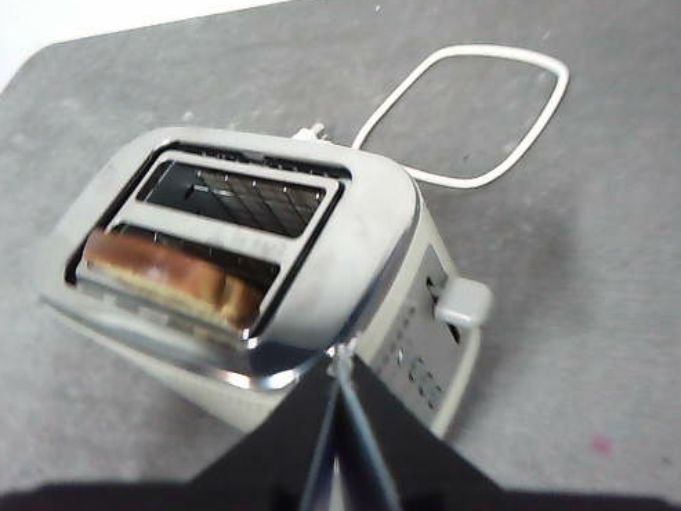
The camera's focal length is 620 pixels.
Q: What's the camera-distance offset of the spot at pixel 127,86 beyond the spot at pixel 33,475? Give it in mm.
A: 317 mm
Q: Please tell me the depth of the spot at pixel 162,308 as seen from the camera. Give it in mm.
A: 344 mm
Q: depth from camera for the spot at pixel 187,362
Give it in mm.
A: 322 mm
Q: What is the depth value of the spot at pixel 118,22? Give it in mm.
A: 973 mm
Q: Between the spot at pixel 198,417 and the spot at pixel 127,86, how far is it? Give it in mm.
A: 540 mm
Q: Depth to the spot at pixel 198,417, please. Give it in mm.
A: 525 mm
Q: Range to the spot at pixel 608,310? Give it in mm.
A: 440 mm
